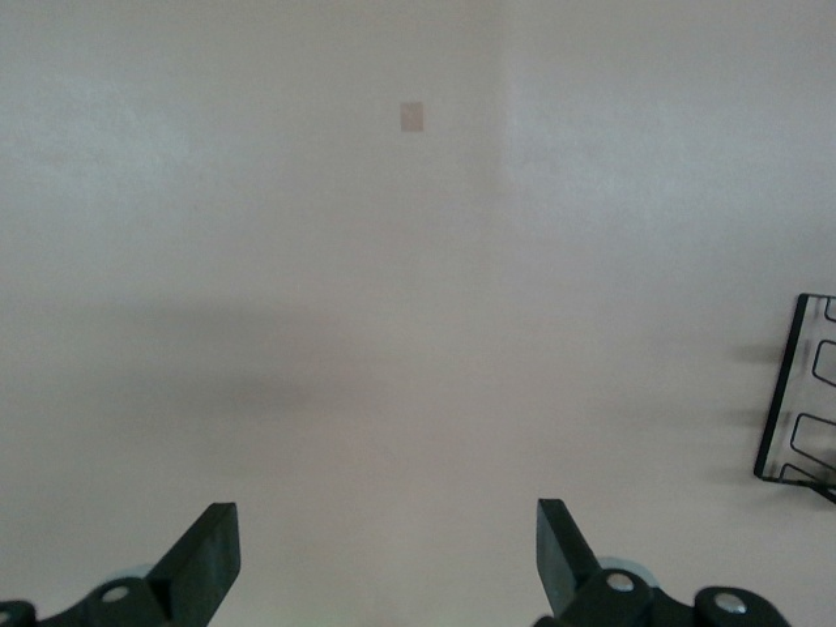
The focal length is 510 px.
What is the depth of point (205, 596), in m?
0.128
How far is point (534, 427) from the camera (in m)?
0.595
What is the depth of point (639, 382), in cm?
58.6
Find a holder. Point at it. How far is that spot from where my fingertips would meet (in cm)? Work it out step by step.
Where the fingertips would meet: at (390, 510), depth ≈ 16.4 cm
Holder: at (800, 399), depth ≈ 58.9 cm
Forward = object depth - fingertip depth = 58.9 - 16.4 = 42.5 cm
Right of the fingertips ≈ 45.4 cm
Down from the fingertips ≈ 3.2 cm
Total distance = √(forward² + right² + down²) = √(42.5² + 45.4² + 3.2²) = 62.3 cm
